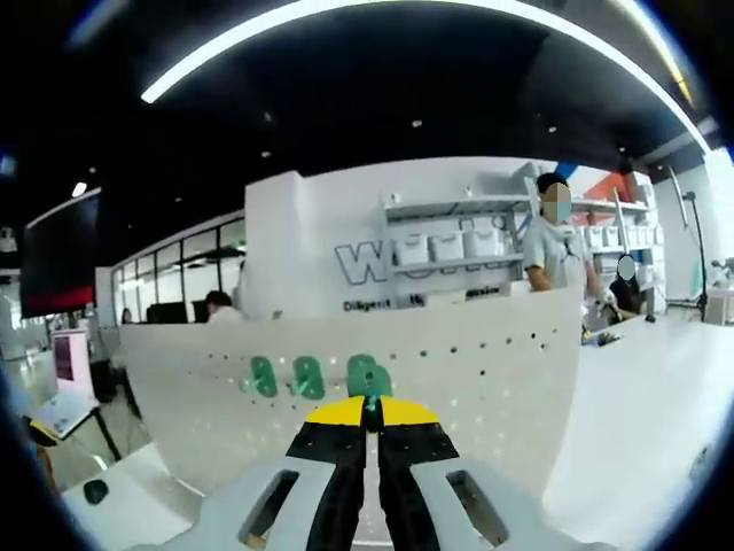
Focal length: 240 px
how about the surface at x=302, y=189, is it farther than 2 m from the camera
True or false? True
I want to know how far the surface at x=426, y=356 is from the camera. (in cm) 20
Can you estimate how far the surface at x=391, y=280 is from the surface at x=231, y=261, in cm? 286
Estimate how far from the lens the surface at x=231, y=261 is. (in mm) 3494
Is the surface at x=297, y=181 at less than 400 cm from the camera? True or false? True
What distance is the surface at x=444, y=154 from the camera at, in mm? 2538
